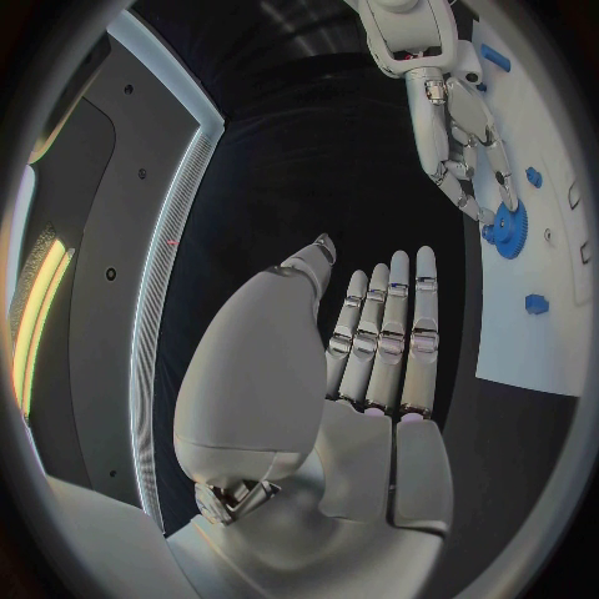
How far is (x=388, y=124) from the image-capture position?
673mm

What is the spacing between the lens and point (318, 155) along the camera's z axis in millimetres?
772

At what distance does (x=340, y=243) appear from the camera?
630 millimetres

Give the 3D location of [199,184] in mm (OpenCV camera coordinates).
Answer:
(-861, -781, 1148)

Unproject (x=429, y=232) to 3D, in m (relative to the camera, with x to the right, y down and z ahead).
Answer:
(0.477, -0.203, 0.512)

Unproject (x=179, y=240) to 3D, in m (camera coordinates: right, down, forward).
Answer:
(-0.928, -0.365, 1.061)

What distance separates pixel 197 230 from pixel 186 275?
26.2 centimetres

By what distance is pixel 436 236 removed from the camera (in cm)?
49.9

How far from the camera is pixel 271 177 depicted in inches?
33.48

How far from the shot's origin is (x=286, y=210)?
0.758m

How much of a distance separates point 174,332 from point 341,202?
3.660 feet

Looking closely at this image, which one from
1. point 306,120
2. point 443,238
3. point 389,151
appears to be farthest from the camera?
point 306,120

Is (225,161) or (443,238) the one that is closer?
(443,238)

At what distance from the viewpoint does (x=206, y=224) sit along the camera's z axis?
97.9 cm

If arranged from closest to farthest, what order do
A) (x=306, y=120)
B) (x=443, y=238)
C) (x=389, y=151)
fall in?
1. (x=443, y=238)
2. (x=389, y=151)
3. (x=306, y=120)

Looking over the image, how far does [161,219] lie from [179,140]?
61.6cm

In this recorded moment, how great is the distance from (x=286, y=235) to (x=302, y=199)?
0.540 ft

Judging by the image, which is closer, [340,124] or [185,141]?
[340,124]

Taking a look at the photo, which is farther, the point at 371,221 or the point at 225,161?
the point at 225,161

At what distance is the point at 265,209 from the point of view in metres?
0.810

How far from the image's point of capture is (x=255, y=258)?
0.761 metres

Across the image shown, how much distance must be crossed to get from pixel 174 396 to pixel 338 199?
1.247 metres

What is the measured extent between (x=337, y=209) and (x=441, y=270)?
1.465 ft
